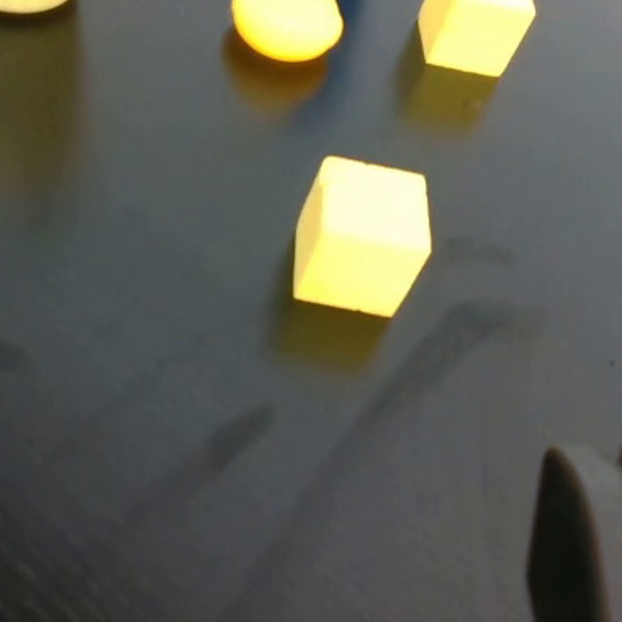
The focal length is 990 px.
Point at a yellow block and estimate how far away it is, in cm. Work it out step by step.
Position in the image: (362, 229)
Opposite edges: (350, 308), (378, 165)
Apparent size = sqrt((378 - 350)**2 + (308 - 165)**2) = 146 px
Actual size ~ 4.8 cm
Depth = focal length * actual size / apparent size = 990 * 4.8 / 146 = 32.5 cm
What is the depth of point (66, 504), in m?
0.258
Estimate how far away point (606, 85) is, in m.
0.463
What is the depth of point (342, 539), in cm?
27.2
